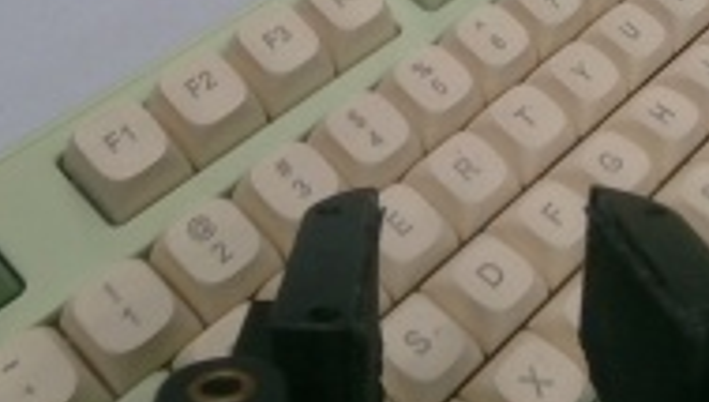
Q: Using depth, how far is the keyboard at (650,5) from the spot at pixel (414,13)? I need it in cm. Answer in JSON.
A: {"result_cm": 5.6}
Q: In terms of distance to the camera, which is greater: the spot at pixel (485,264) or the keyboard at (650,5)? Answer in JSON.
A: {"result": "keyboard at (650,5)"}
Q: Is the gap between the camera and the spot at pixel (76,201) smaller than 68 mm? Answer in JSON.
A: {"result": false}
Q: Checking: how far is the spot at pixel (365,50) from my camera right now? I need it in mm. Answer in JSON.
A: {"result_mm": 178}
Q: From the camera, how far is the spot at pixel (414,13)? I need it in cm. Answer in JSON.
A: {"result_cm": 18.8}
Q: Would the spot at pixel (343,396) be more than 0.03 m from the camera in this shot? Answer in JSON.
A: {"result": true}
